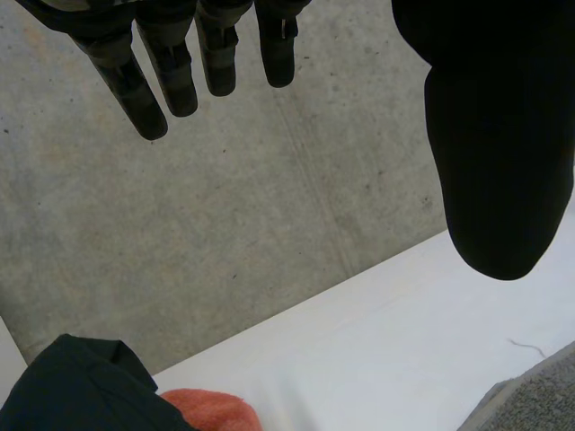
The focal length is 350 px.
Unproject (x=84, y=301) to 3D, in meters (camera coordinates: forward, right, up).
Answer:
(0.586, -0.340, -0.139)

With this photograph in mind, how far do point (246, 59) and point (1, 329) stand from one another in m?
0.598

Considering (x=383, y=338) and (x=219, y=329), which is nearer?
(x=383, y=338)

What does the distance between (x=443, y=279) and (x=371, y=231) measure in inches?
8.33

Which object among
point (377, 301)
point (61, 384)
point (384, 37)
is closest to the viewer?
point (61, 384)

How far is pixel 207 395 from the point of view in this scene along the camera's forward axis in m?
0.388

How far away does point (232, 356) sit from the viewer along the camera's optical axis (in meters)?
0.551

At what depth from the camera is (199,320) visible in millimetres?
628

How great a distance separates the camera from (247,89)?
2.079 feet

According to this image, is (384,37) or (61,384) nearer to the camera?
(61,384)

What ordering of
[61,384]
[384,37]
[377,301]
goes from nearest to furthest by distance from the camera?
[61,384] < [377,301] < [384,37]

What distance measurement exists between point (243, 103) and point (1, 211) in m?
0.429

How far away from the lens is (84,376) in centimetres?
37.7

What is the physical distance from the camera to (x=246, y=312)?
64.5cm

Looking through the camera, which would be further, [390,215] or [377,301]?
[390,215]

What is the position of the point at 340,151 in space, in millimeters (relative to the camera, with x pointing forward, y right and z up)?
(675, 99, 129)

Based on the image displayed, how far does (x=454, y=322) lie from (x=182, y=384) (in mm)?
392

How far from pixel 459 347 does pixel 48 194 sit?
0.623 metres

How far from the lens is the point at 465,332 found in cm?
36.5

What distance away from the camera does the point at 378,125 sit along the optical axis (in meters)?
0.689

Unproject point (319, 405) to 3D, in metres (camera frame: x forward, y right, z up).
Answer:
(0.353, 0.031, -0.189)

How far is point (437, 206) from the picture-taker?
2.369ft

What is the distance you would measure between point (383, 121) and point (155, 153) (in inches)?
16.89
